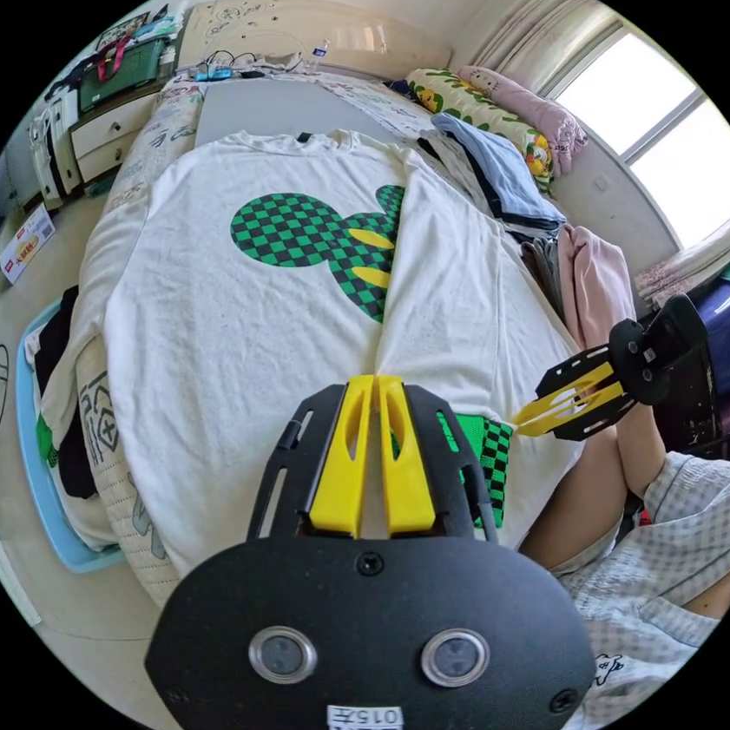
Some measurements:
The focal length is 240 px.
- nearer to lens (the spot at (431, 267) / the spot at (263, 358)): The spot at (263, 358).
- the spot at (205, 207) observed depth: 21.0 cm.
- camera-to-spot at (207, 373) distance: 15.5 cm.
